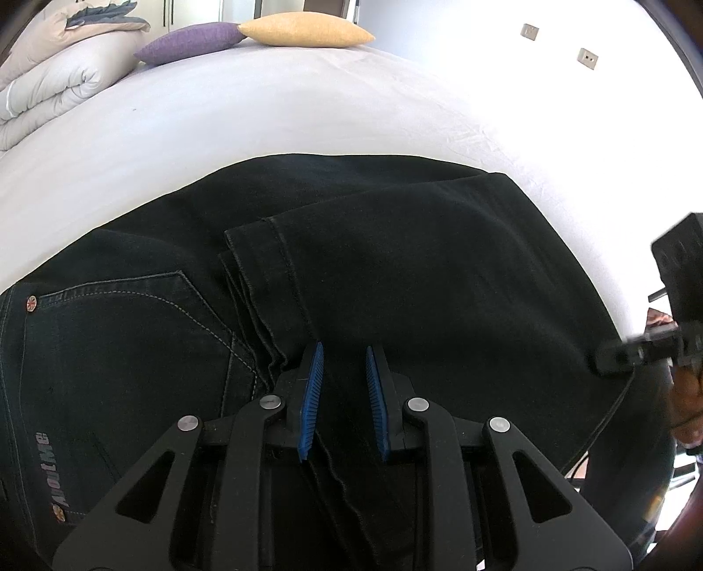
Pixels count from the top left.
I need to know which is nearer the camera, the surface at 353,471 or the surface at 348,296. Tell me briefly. The surface at 353,471, by the look of it.
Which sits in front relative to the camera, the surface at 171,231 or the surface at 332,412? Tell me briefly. That would be the surface at 332,412.
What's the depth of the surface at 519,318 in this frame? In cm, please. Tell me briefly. Estimated at 12.8 cm.
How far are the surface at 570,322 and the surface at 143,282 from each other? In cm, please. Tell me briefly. roughly 25.9 cm
